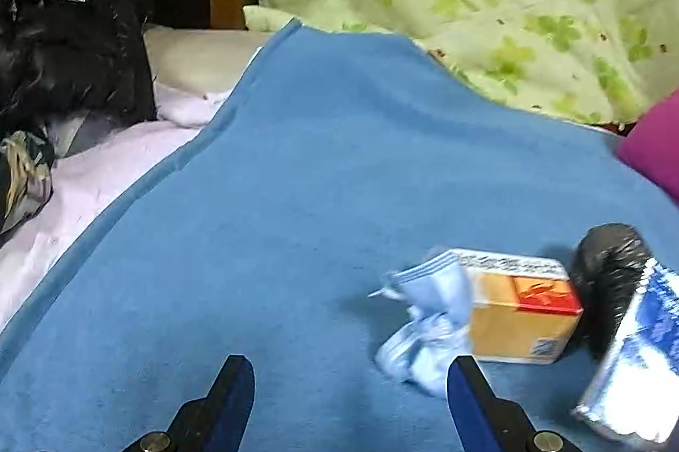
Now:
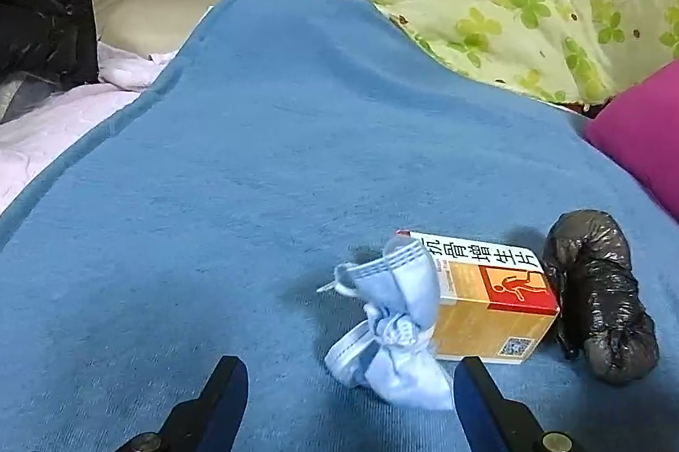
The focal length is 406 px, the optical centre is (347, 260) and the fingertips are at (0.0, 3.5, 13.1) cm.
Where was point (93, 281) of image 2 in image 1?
[164, 295]
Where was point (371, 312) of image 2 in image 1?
[415, 314]
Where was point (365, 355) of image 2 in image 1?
[411, 352]
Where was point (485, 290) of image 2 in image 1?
[514, 295]
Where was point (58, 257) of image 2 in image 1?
[131, 276]
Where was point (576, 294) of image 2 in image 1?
[602, 300]
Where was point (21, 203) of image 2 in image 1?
[95, 230]
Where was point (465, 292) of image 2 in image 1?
[496, 297]
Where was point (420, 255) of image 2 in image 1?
[453, 262]
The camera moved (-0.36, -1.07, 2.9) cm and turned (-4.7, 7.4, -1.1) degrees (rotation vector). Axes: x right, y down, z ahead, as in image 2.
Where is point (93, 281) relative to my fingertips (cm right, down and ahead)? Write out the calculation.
Match in image 1: (164, 295)
Lens distortion: significant, but it mostly cancels in the depth
With the camera's turn undone = (164, 295) rotated by (4.7, -7.4, 1.1) degrees = (97, 259)
Disparity in y = 259 − 281 = -22 px
Pixels from centre = 259 − 260 = -1 px
Depth = (focal length × move down − pixels from centre × move ahead) / disparity = (406 × (-1.07) − (-1) × 2.9) / (-22) = (-434.42 − (-2.9)) / (-22) = -431.52 / (-22) = 19.6 cm
Right of the camera ≈ -14.3 cm
Down from the camera ≈ 1.2 cm
Offset = (right, down, depth) − fingertips = (-14.3, 1.2, 19.6) − (0.0, 3.5, 13.1) = (-14.3, -2.3, 6.5) cm
Is that point where the fingertips would close? no
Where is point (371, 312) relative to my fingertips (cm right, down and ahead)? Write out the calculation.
Match in image 1: (415, 314)
Lens distortion: small
With the camera's turn undone = (415, 314) rotated by (4.7, -7.4, 1.1) degrees = (361, 281)
Disparity in y = 281 − 312 = -31 px
Pixels from centre = 281 − 260 = 21 px
Depth = (focal length × move down − pixels from centre × move ahead) / disparity = (406 × (-1.07) − 21 × 2.9) / (-31) = (-434.42 − 60.9) / (-31) = -495.32 / (-31) = 16.0 cm
Right of the camera = (x − centre x) × depth / focal length = (371 − 347) × 16.0 / 406 = 0.9 cm
Down from the camera = (y − centre y) × depth / focal length = (312 − 260) × 16.0 / 406 = 2.0 cm
Offset = (right, down, depth) − fingertips = (0.9, 2.0, 16.0) − (0.0, 3.5, 13.1) = (0.9, -1.5, 2.9) cm
Is that point where the fingertips would close? no
